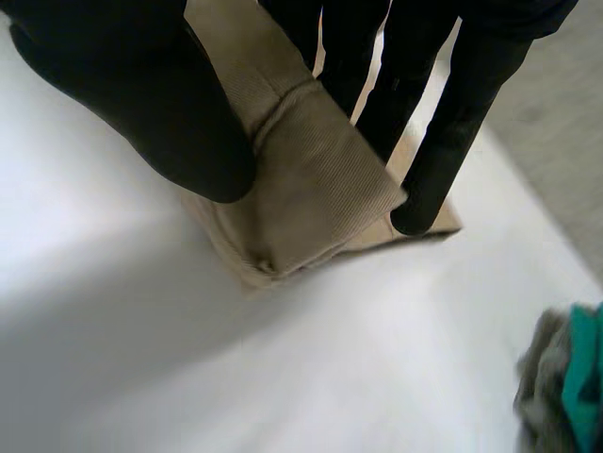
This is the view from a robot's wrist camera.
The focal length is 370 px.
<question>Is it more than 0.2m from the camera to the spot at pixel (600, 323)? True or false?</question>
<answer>true</answer>
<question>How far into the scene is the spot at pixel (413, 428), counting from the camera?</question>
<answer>0.243m</answer>
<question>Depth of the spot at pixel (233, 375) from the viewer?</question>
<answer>0.193m</answer>
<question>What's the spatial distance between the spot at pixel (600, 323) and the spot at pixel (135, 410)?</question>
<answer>0.421m</answer>
